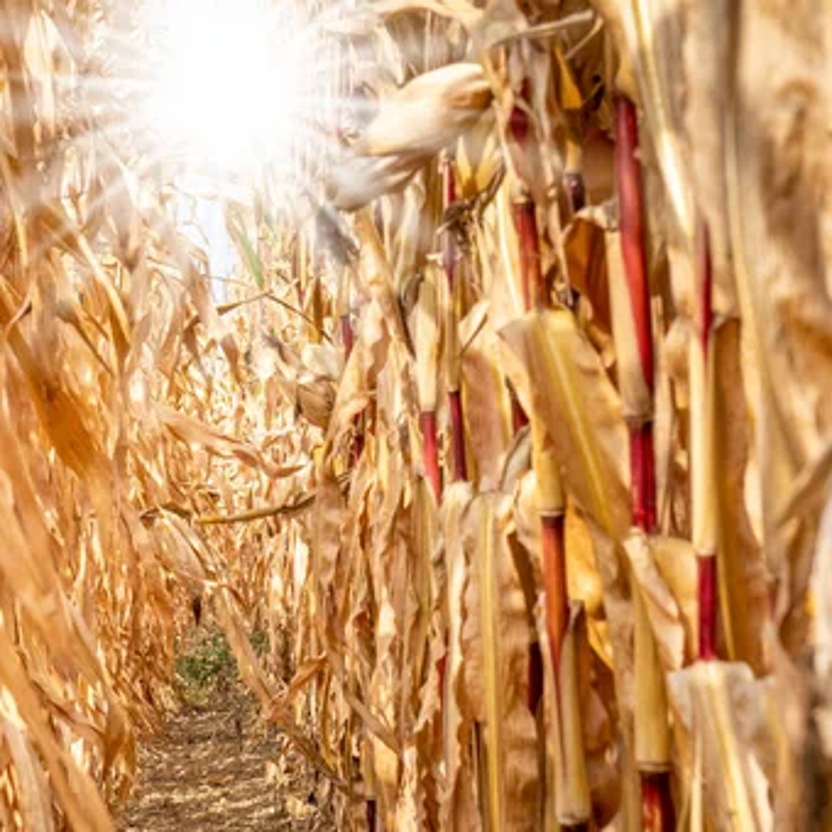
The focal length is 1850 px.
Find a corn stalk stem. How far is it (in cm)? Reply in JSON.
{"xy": [705, 453], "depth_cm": 146.5}
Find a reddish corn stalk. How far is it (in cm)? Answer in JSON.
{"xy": [642, 451], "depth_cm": 162.1}
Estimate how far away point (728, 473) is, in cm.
147.2
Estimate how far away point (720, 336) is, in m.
1.460
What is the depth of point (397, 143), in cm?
186.1
